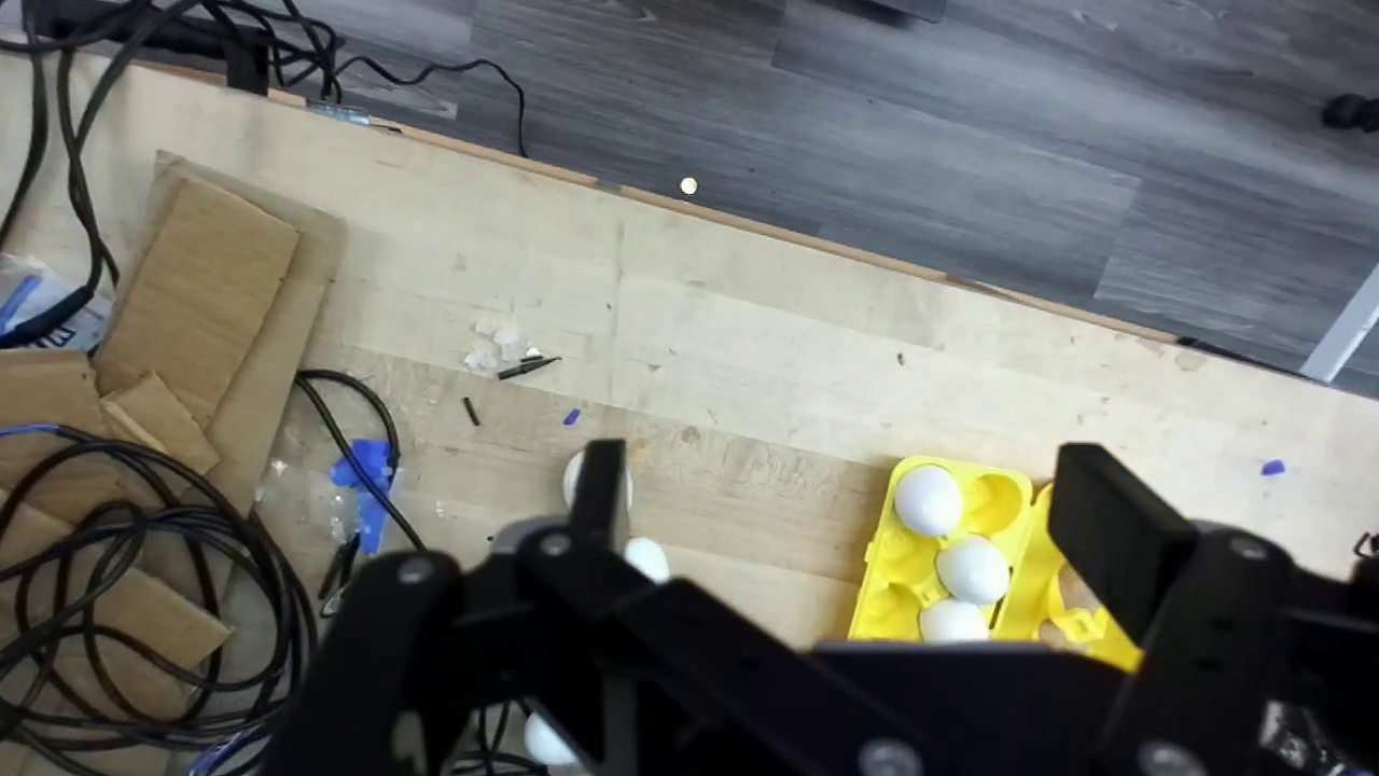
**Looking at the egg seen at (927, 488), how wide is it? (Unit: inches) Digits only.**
1.8

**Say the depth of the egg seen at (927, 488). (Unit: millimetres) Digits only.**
522

